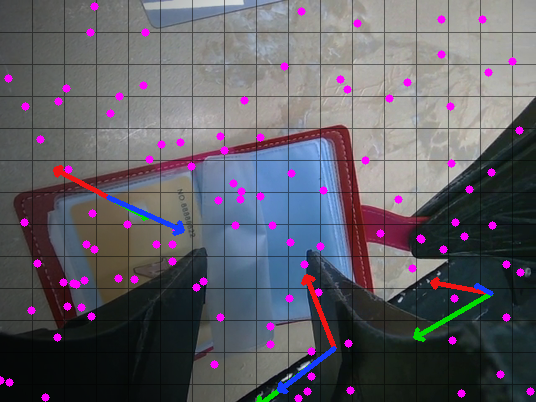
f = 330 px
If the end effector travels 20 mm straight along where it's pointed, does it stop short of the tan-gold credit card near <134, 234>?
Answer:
Nope.
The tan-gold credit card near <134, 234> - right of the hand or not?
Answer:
Nope.
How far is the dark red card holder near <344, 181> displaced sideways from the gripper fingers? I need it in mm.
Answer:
Right: 43 mm.
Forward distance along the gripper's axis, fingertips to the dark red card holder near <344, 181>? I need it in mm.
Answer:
34 mm.
